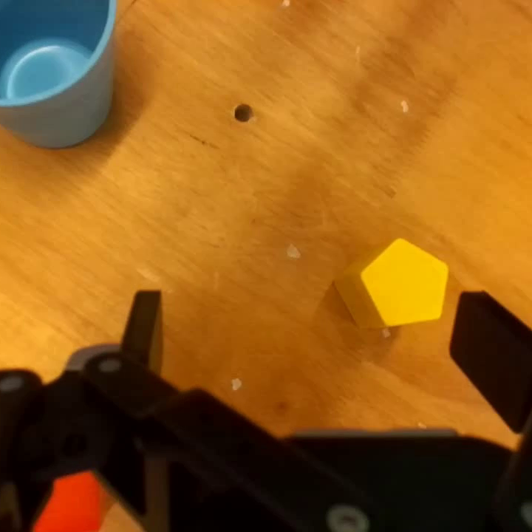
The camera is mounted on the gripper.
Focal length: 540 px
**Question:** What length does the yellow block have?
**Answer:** 2.0 inches

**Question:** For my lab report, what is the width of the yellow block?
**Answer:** 1.4 inches

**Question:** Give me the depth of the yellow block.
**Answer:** 9.9 inches

